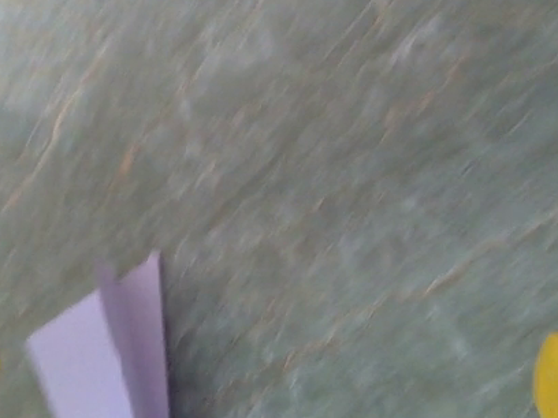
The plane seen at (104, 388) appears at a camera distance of 31 cm.
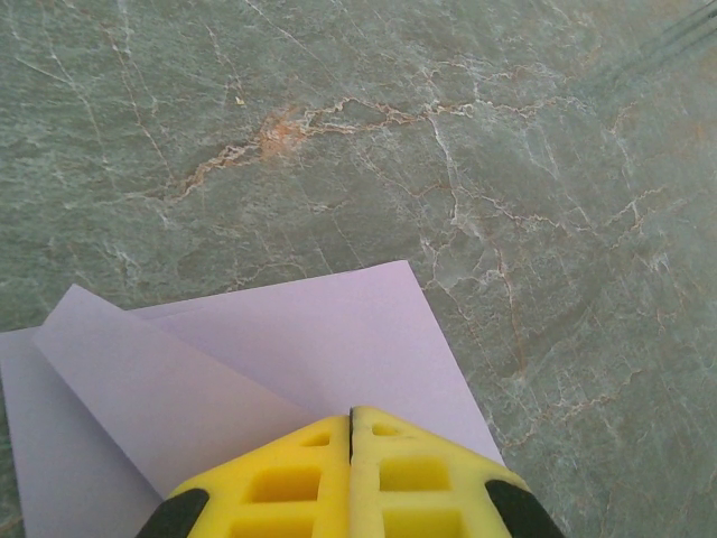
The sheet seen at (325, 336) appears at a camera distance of 10 cm.
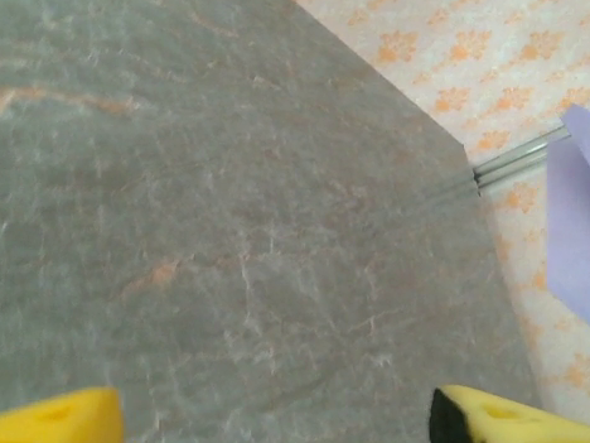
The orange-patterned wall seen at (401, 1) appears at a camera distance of 55 cm.
